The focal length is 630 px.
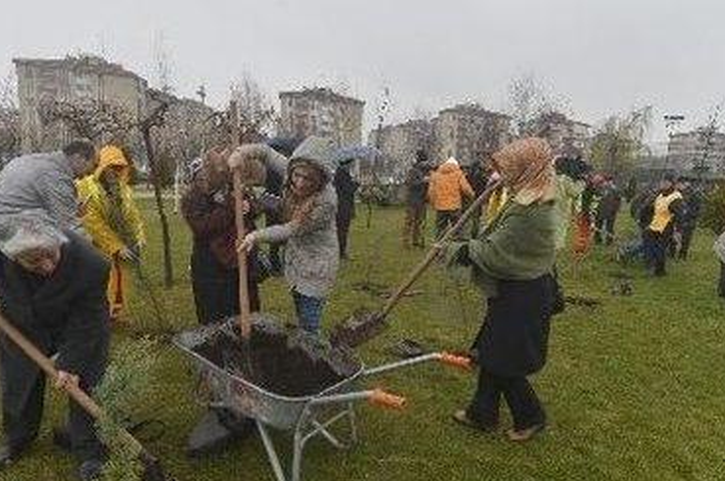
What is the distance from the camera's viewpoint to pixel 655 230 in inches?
384

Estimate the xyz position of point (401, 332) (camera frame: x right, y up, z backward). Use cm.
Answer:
(42, -96, -650)

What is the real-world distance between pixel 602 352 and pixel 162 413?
415 cm

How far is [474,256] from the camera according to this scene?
374 centimetres

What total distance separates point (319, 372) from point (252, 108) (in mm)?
27434

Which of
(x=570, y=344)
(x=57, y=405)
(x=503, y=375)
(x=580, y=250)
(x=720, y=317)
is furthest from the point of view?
(x=580, y=250)

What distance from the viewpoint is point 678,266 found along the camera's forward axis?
429 inches

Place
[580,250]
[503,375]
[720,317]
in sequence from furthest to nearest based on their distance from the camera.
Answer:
[580,250]
[720,317]
[503,375]

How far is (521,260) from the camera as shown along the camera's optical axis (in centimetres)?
365

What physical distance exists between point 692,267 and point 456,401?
7.94 metres

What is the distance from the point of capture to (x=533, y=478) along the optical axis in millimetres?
3686

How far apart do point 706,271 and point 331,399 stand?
31.9 feet

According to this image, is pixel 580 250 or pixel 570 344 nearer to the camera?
pixel 570 344

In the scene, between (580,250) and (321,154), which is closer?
(321,154)

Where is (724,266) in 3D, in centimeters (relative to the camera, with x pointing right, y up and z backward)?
(520, -36, -855)

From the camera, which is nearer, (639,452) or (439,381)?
(639,452)

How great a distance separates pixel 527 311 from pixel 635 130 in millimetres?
39964

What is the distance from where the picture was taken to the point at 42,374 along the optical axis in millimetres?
3755

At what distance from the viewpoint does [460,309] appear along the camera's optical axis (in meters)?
4.66

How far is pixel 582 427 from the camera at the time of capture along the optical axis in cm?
441

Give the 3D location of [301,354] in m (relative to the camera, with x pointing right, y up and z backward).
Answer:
(-0.36, -0.70, -3.87)

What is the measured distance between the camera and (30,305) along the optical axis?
3468 millimetres

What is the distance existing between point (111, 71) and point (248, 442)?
7627 cm
